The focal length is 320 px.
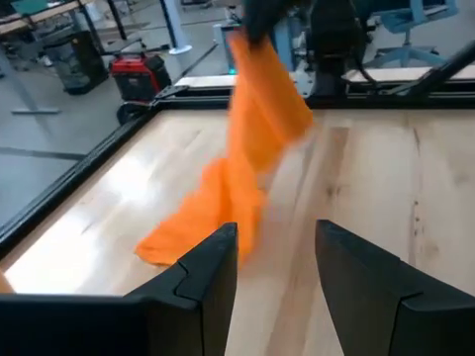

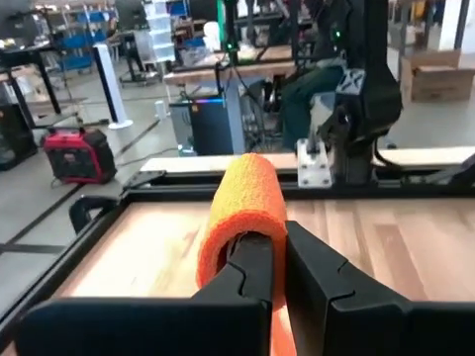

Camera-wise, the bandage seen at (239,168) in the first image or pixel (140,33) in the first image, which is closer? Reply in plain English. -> Of the bandage seen at (239,168) in the first image and pixel (140,33) in the first image, the lower depth value goes to the bandage seen at (239,168) in the first image.
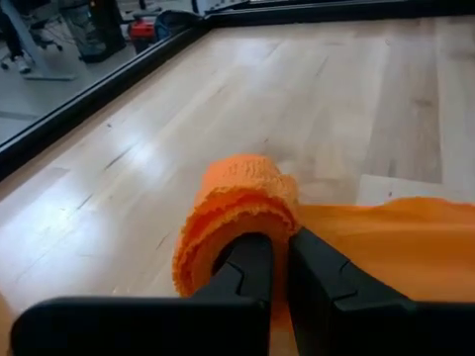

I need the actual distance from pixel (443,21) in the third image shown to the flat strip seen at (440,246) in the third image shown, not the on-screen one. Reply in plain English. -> Taking depth into account, pixel (443,21) in the third image shown and the flat strip seen at (440,246) in the third image shown are 0.37 m apart.
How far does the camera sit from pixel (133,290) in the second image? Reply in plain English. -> Measured from the camera, pixel (133,290) in the second image is 0.37 m away.
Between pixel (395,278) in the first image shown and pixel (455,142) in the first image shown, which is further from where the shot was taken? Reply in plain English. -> Comparing pixel (395,278) in the first image shown and pixel (455,142) in the first image shown, the more distant object is pixel (455,142) in the first image shown.
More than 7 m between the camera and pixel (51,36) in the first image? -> No
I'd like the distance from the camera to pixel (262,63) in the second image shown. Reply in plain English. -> The range from the camera to pixel (262,63) in the second image shown is 1.90 m.
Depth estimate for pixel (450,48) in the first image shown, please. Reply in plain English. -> The range from the camera to pixel (450,48) in the first image shown is 2.48 m.
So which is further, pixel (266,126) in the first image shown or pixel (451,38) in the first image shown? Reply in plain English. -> Of pixel (266,126) in the first image shown and pixel (451,38) in the first image shown, the camera is farther from pixel (451,38) in the first image shown.
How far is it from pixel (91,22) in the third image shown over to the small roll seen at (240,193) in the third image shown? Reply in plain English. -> The real-world distance between pixel (91,22) in the third image shown and the small roll seen at (240,193) in the third image shown is approximately 3.96 m.
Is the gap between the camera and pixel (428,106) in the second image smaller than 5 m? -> Yes
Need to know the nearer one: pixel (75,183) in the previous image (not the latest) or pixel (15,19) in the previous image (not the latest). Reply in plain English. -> Between pixel (75,183) in the previous image (not the latest) and pixel (15,19) in the previous image (not the latest), the one that comes first in depth is pixel (75,183) in the previous image (not the latest).
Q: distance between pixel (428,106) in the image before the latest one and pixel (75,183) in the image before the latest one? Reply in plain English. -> Pixel (428,106) in the image before the latest one and pixel (75,183) in the image before the latest one sit about 3.39 m from each other.
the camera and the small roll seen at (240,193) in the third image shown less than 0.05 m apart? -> No
